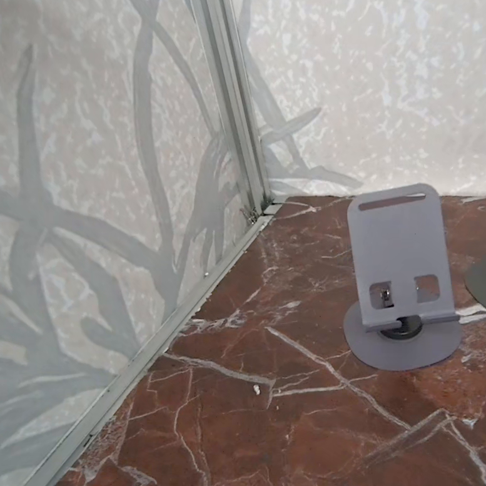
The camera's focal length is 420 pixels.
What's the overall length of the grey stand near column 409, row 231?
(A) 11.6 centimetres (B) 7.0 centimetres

(A) 11.6 centimetres

